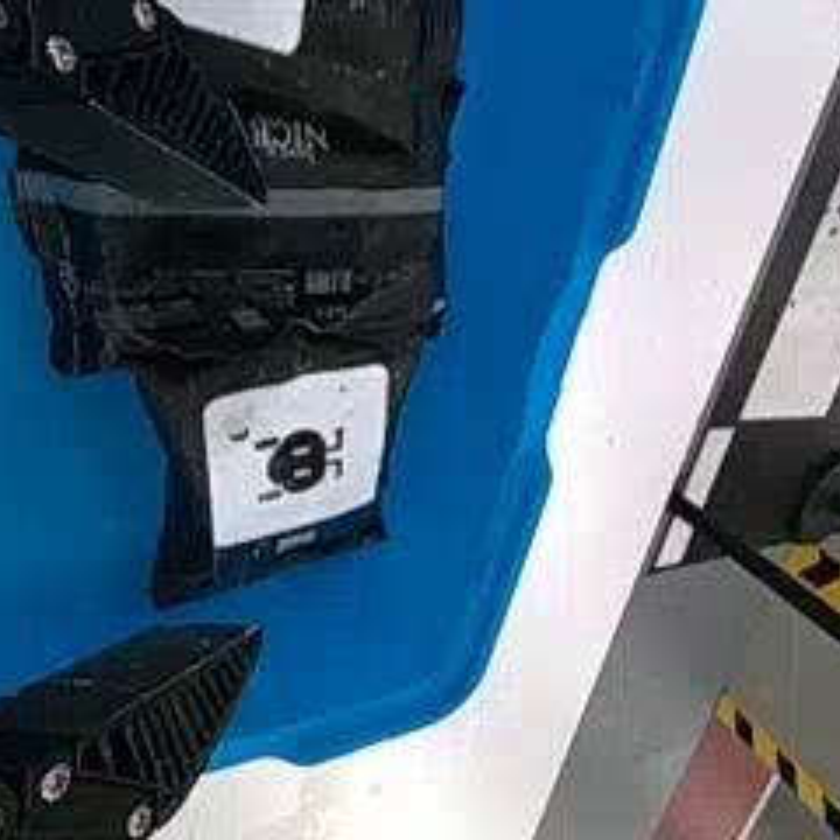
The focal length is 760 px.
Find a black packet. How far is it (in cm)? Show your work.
Location: (264, 306)
Endpoints: (53, 348), (437, 255)
Apparent size = sqrt((437 - 53)**2 + (348 - 255)**2) = 395 px
True size ~ 11.8 cm
Distance from the camera = focal length * true size / apparent size = 760 * 11.8 / 395 = 22.7 cm
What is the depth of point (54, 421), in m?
0.239
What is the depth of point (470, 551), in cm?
29.3
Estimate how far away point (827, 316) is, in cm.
191.7
